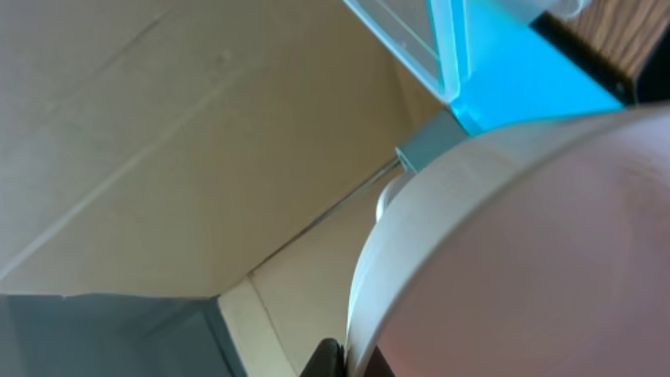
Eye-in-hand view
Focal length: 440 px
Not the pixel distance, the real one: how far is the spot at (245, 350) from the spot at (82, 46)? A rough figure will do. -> Roughly 707 millimeters
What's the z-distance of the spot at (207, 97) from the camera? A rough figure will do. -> Roughly 590 millimeters
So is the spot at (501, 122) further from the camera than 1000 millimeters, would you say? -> No
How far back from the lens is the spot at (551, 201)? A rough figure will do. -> Roughly 119 millimeters
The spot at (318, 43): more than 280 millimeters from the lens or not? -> Yes
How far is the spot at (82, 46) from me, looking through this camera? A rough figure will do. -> Roughly 462 millimeters
